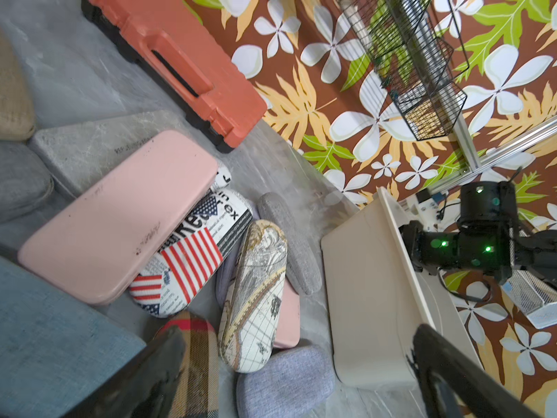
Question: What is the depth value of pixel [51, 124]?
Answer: ~0.256 metres.

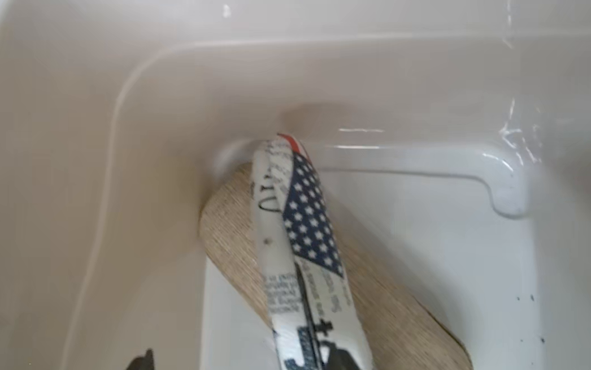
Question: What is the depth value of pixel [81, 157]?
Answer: ~0.101 metres.

